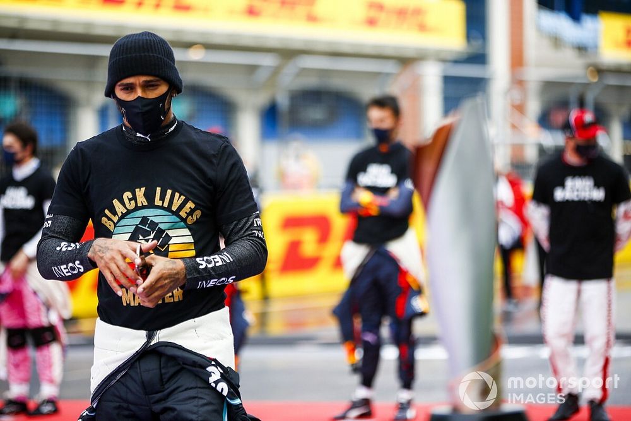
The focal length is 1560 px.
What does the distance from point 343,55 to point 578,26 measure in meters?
10.2

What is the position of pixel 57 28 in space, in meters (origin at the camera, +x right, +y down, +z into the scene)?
(-5.49, -3.86, 33.22)

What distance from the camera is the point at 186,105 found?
27562 mm

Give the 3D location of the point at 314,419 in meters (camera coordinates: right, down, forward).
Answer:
(-0.01, 1.50, 11.24)

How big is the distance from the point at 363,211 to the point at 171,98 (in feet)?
20.3

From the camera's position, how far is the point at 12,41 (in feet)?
76.5

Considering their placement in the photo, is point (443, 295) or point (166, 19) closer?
point (443, 295)

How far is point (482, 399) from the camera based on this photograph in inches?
242

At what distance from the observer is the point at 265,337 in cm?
1830

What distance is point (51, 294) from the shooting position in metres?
12.2

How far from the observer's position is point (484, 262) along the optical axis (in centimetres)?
616

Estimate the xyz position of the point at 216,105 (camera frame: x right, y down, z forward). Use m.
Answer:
(-1.76, -1.87, 27.69)

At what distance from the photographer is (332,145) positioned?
1160 inches

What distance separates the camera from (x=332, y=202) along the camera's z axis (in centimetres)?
2592

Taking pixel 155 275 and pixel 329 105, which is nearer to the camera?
pixel 155 275

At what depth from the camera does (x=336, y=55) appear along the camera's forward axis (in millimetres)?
42031

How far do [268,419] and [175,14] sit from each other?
82.2 feet

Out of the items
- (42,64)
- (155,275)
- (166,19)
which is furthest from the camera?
(166,19)

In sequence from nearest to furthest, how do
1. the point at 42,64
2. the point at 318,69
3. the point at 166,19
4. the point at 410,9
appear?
the point at 42,64, the point at 318,69, the point at 166,19, the point at 410,9

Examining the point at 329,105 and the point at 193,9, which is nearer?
the point at 329,105

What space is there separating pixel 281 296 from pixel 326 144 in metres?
5.19

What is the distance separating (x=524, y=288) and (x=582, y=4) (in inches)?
912

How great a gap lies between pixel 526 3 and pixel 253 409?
3957 centimetres
